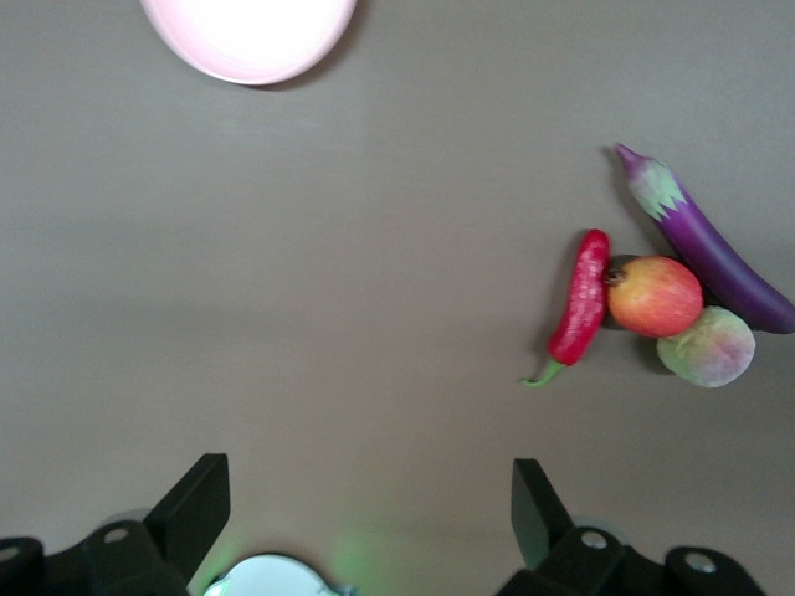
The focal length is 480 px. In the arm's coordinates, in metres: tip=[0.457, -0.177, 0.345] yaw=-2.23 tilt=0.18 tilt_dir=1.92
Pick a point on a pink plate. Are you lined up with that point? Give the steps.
Pink plate: at (246, 42)
Spot straight below the gripper: (423, 282)
Error right in the picture ≈ -0.161 m
Error up in the picture ≈ 0.232 m
Picture right, in the arm's axes = (cos(yaw), sin(yaw)) = (cos(-2.23), sin(-2.23)) = (-0.612, -0.790)
Picture up, in the arm's axes = (-sin(yaw), cos(yaw)) = (0.790, -0.612)
Move = error right * picture right + error up * picture up = -0.161 * (-0.612, -0.790) + 0.232 * (0.790, -0.612) = (0.282, -0.015) m
Target = tip + move = (0.457, -0.177) + (0.282, -0.015) = (0.739, -0.192) m
Distance to move = sqrt(0.282^2 + (-0.015)^2) = 0.282 m
Lined up (within 0.02 m)? 0.282 >= 0.02, so no
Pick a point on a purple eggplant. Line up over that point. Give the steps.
Purple eggplant: at (735, 284)
Spot straight below the gripper: (423, 282)
Error right in the picture ≈ 0.291 m
Error up in the picture ≈ 0.004 m
Picture right, in the arm's axes = (cos(yaw), sin(yaw)) = (cos(-2.23), sin(-2.23)) = (-0.612, -0.790)
Picture up, in the arm's axes = (-sin(yaw), cos(yaw)) = (0.790, -0.612)
Move = error right * picture right + error up * picture up = 0.291 * (-0.612, -0.790) + 0.004 * (0.790, -0.612) = (-0.175, -0.232) m
Target = tip + move = (0.457, -0.177) + (-0.175, -0.232) = (0.282, -0.409) m
Distance to move = sqrt((-0.175)^2 + (-0.232)^2) = 0.291 m
Lined up before the move (within 0.02 m)? 0.291 >= 0.02, so no
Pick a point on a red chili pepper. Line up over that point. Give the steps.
Red chili pepper: at (586, 309)
Spot straight below the gripper: (423, 282)
Error right in the picture ≈ 0.158 m
Error up in the picture ≈ -0.019 m
Picture right, in the arm's axes = (cos(yaw), sin(yaw)) = (cos(-2.23), sin(-2.23)) = (-0.612, -0.790)
Picture up, in the arm's axes = (-sin(yaw), cos(yaw)) = (0.790, -0.612)
Move = error right * picture right + error up * picture up = 0.158 * (-0.612, -0.790) + (-0.019) * (0.790, -0.612) = (-0.112, -0.113) m
Target = tip + move = (0.457, -0.177) + (-0.112, -0.113) = (0.345, -0.290) m
Distance to move = sqrt((-0.112)^2 + (-0.113)^2) = 0.159 m
Lined up before the move (within 0.02 m)? 0.159 >= 0.02, so no
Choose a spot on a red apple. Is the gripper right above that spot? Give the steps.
Red apple: at (655, 297)
Spot straight below the gripper: (423, 282)
Error right in the picture ≈ 0.207 m
Error up in the picture ≈ -0.001 m
Picture right, in the arm's axes = (cos(yaw), sin(yaw)) = (cos(-2.23), sin(-2.23)) = (-0.612, -0.790)
Picture up, in the arm's axes = (-sin(yaw), cos(yaw)) = (0.790, -0.612)
Move = error right * picture right + error up * picture up = 0.207 * (-0.612, -0.790) + (-0.001) * (0.790, -0.612) = (-0.127, -0.163) m
Target = tip + move = (0.457, -0.177) + (-0.127, -0.163) = (0.330, -0.340) m
Distance to move = sqrt((-0.127)^2 + (-0.163)^2) = 0.207 m
Lined up (within 0.02 m)? 0.207 >= 0.02, so no
